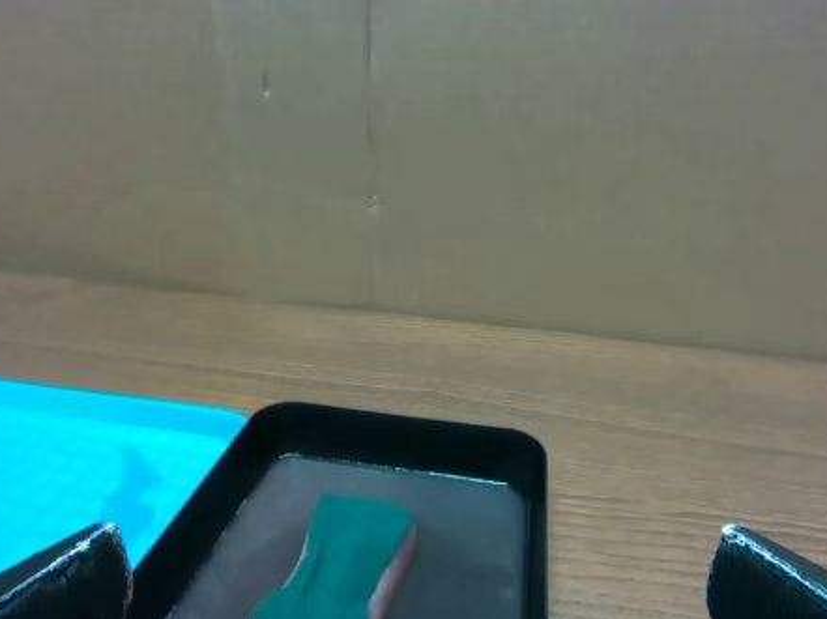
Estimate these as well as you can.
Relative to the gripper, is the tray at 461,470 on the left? No.
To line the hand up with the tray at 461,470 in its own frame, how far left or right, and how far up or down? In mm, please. right by 28, down by 173
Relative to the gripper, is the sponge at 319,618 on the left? Yes.
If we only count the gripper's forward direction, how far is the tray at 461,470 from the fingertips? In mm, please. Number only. 251
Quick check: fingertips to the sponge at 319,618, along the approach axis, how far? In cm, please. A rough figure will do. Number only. 12
